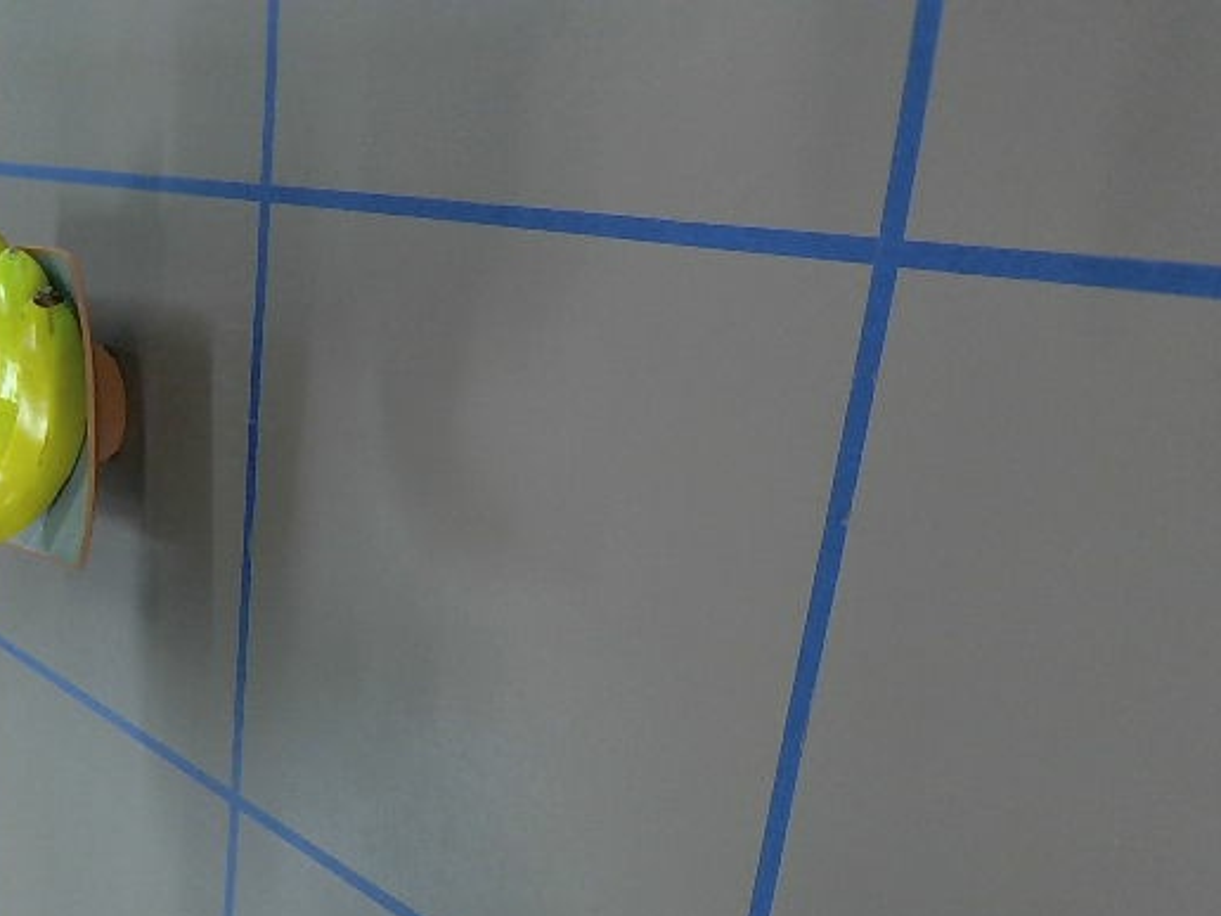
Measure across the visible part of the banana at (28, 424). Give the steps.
True span ~ 17.5 cm
Endpoints: (12, 537), (48, 288)
Apparent span = sqrt((48 - 12)**2 + (537 - 288)**2) = 252 px
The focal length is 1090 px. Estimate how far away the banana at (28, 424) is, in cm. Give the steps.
Distance from the camera = focal length * true span / apparent span = 1090 * 17.5 / 252 = 75.7 cm
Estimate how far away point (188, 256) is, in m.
0.713
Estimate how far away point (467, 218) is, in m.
0.551
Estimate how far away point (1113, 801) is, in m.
0.386
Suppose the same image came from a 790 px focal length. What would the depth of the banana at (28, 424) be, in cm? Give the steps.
Distance from the camera = focal length * true span / apparent span = 790 * 17.5 / 252 = 54.9 cm
